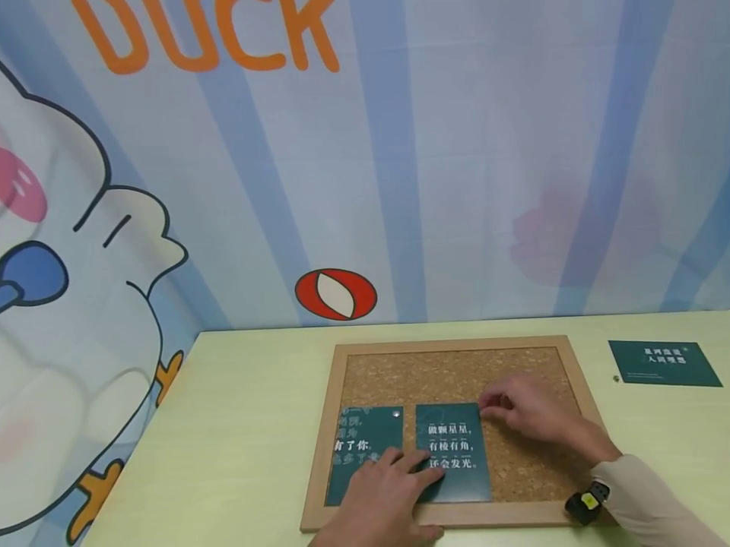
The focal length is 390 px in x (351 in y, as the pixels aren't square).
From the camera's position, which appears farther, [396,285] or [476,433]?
[396,285]

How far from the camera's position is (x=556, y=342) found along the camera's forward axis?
63.4 cm

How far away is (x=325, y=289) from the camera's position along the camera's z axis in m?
0.692

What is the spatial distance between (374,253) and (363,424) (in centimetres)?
28.0

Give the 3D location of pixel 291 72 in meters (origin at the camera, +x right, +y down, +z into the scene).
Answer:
(-0.082, -0.249, 0.454)

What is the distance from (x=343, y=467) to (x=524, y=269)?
1.403 ft

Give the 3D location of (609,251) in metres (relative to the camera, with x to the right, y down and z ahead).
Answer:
(0.385, -0.038, 0.579)

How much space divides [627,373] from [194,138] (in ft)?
2.366

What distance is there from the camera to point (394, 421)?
0.566 m

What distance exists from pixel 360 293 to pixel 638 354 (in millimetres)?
479

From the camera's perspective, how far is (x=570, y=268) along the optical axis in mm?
618

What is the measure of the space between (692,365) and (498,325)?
0.310 metres

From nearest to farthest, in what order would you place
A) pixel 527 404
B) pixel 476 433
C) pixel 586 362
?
pixel 527 404, pixel 476 433, pixel 586 362

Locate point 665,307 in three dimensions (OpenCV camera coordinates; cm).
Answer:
(53.8, 6.8, 64.7)

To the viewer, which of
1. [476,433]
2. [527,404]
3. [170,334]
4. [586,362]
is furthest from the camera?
[170,334]

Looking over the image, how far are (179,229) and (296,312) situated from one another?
246mm

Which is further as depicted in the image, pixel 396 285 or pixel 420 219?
pixel 396 285

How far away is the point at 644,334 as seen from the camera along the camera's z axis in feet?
2.065

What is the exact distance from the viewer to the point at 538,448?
19.56 inches

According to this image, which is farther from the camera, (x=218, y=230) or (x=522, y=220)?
(x=218, y=230)

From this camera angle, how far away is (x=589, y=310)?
2.222 feet

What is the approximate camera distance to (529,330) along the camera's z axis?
0.671 m

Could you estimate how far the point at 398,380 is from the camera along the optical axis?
2.030 ft
